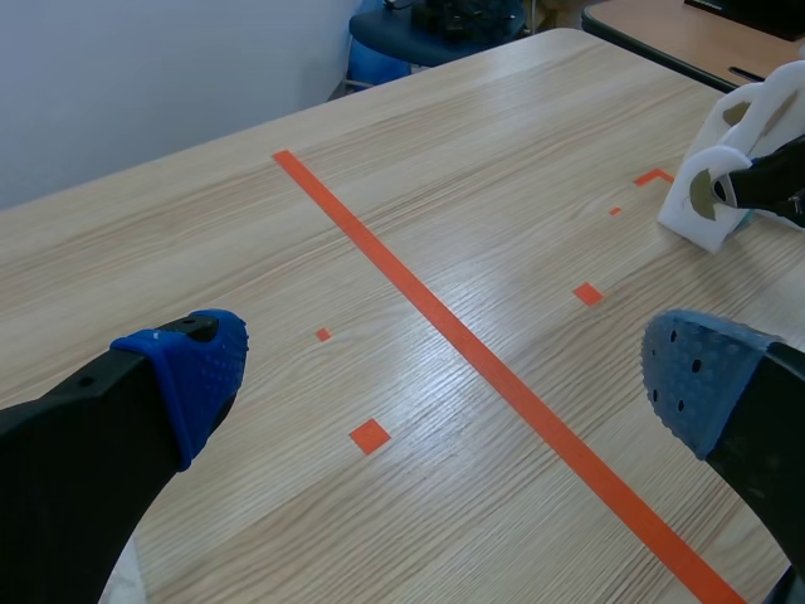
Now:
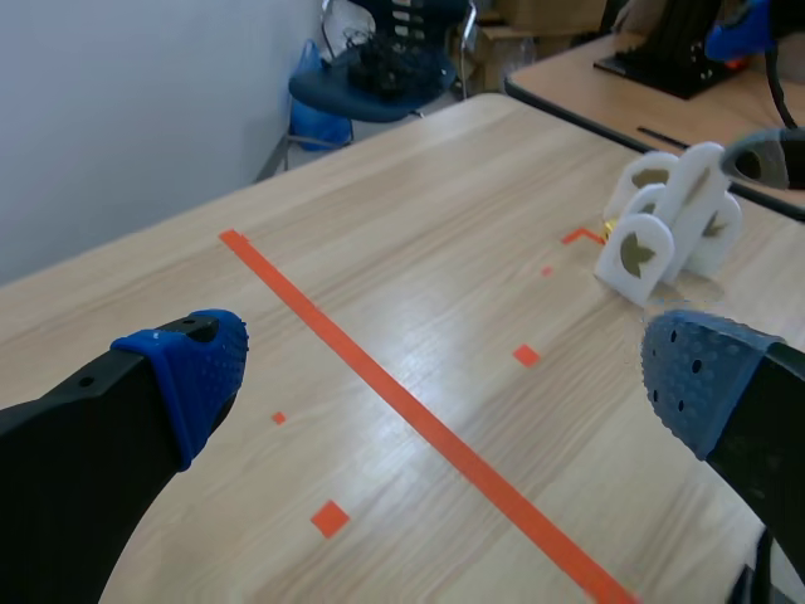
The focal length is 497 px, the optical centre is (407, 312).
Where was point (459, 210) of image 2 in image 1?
[524, 144]
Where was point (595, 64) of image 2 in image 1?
[686, 1]
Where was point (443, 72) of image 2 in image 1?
[511, 16]
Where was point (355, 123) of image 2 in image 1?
[415, 68]
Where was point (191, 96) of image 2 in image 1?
[251, 31]
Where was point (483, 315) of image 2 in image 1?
[543, 250]
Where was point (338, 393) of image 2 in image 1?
[386, 315]
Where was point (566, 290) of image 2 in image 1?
[636, 231]
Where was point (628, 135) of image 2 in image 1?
[719, 76]
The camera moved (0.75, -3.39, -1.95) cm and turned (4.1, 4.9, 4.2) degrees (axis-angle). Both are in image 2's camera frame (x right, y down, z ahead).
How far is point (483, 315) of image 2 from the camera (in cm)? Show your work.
Same point in image 1: (543, 250)
Lens distortion: small
Corrected for the turn = (543, 250) rotated by (-4.1, -4.9, -4.2) degrees = (494, 279)
Shift in y = 279 - 315 = -36 px
Pixels from centre = 279 - 312 = -33 px
Depth = (focal length * move down - pixels from centre * move ahead) / shift = (497 * (-3.39) - (-33) * (-1.95)) / (-36) = (-1684.83 - 64.35) / (-36) = -1749.18 / (-36) = 48.6 cm
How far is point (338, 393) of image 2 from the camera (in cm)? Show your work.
Same point in image 1: (386, 315)
Lens distortion: small
Corrected for the turn = (386, 315) rotated by (-4.1, -4.9, -4.2) degrees = (345, 354)
Shift in y = 354 - 393 = -39 px
Pixels from centre = 354 - 312 = 42 px
Depth = (focal length * move down - pixels from centre * move ahead) / shift = (497 * (-3.39) - 42 * (-1.95)) / (-39) = (-1684.83 - (-81.9)) / (-39) = -1602.93 / (-39) = 41.1 cm
